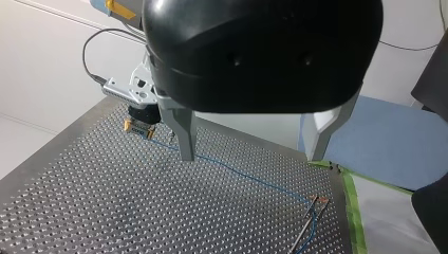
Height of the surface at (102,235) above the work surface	0.0 cm
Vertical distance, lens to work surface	54.0 cm
